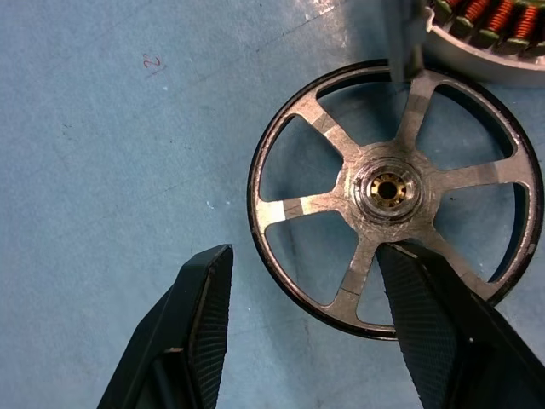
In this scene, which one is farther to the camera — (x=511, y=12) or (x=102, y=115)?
(x=102, y=115)

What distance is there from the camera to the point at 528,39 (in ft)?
0.277

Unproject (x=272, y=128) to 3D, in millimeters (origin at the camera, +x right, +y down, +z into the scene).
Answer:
(0, -29, 116)

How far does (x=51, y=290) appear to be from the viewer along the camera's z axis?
18.4 cm

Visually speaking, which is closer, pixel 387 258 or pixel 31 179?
pixel 387 258

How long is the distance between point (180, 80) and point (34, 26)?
0.274 ft

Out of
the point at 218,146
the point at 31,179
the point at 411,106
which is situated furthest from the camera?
the point at 31,179

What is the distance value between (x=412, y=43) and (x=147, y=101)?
0.364ft

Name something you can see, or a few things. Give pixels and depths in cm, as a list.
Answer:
- spoked rotor (388,188): 10.0 cm

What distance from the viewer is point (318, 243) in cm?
13.8

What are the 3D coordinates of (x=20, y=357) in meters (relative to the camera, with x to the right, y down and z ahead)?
(-0.156, 0.090, 0.204)

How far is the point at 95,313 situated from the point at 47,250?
45mm

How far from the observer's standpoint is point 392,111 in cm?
11.7

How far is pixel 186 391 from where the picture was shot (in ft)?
0.213

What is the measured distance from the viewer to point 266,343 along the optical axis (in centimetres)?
14.8

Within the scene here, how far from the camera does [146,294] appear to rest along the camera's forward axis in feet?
0.537

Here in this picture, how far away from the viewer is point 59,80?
0.162 meters

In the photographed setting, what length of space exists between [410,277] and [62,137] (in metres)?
0.176
